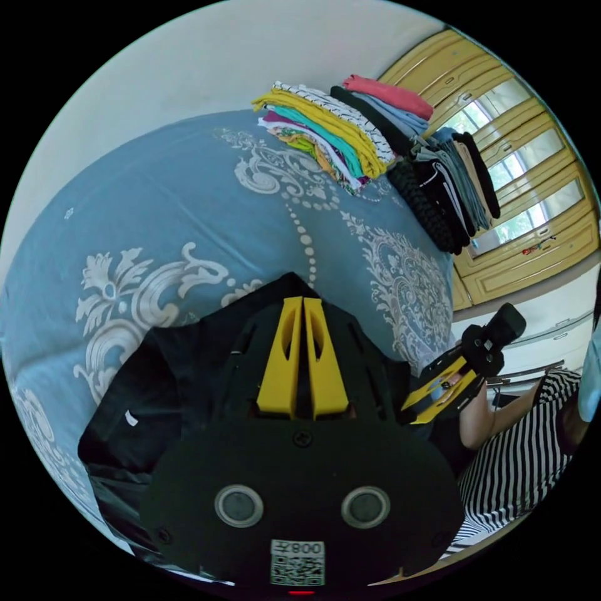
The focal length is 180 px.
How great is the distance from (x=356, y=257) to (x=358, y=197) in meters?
0.232

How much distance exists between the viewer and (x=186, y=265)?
0.691 feet

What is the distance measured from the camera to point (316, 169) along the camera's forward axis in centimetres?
39.4

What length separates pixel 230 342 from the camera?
0.657 feet

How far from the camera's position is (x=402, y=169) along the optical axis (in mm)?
542

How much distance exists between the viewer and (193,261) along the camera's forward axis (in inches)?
8.52

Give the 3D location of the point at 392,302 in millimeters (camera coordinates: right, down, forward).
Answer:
(206, -10, 373)

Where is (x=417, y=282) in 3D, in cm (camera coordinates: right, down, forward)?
(34.0, -7.0, 45.4)

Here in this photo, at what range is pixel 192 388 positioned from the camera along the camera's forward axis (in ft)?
0.537

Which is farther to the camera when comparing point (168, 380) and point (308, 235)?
point (308, 235)

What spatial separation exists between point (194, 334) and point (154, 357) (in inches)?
2.27

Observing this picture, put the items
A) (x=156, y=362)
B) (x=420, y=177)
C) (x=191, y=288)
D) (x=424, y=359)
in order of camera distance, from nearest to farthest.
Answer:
1. (x=156, y=362)
2. (x=191, y=288)
3. (x=424, y=359)
4. (x=420, y=177)

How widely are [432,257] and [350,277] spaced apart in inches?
19.60

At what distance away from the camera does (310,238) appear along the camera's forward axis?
0.315 m

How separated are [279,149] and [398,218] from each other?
44.3 cm

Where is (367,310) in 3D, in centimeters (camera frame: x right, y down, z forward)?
(12.5, 0.8, 33.0)

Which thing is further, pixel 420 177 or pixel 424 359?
pixel 420 177

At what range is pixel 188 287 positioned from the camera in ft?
0.679

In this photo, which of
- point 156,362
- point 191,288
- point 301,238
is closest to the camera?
point 156,362

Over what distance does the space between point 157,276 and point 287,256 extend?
0.201 m

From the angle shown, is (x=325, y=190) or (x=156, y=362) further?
(x=325, y=190)

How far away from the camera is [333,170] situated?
38.7 centimetres

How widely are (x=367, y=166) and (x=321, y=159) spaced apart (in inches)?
5.08
